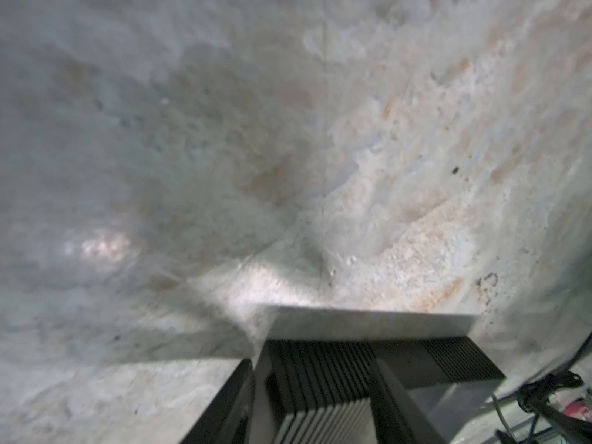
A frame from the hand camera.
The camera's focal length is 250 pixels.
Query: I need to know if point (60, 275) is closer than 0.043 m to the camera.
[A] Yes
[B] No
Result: B
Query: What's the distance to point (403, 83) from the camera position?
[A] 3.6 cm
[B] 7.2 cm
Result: B
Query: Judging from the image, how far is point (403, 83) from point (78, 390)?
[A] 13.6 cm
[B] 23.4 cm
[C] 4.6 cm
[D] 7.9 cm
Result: A
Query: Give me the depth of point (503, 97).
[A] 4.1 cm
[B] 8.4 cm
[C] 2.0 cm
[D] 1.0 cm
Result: B
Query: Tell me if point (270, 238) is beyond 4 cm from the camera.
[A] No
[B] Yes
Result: B
